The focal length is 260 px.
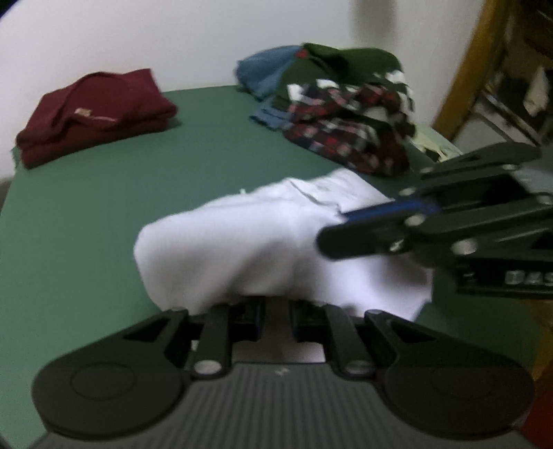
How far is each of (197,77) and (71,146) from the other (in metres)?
0.34

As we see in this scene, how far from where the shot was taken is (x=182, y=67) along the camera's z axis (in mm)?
442

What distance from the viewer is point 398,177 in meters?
0.39

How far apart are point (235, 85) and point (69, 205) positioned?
0.47m

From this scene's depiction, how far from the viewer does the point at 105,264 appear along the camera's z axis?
0.609 ft

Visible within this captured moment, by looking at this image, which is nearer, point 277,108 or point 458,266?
point 458,266

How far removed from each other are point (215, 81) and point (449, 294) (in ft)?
1.99

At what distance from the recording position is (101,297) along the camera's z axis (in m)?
0.17

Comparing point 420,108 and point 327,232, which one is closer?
point 327,232

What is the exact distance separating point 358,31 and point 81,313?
2.855 ft

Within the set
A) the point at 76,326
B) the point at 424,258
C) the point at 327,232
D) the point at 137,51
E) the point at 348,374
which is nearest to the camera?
the point at 348,374

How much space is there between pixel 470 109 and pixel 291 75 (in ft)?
4.85

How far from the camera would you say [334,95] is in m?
0.36

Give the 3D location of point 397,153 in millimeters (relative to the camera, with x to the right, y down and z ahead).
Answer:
(177, -120, 358)

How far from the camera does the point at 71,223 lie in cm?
20.0

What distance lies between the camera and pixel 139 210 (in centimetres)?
23.4

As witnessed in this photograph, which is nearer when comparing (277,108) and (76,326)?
(76,326)

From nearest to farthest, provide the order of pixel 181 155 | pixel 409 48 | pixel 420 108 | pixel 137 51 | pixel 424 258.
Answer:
pixel 424 258
pixel 181 155
pixel 137 51
pixel 409 48
pixel 420 108

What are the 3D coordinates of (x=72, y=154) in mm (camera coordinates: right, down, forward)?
(-302, -111, 265)

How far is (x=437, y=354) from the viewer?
0.06m

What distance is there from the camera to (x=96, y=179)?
9.70 inches

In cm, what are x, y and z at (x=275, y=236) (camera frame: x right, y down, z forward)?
(-0.3, 0.2, 11.1)

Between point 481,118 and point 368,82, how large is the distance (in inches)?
82.47
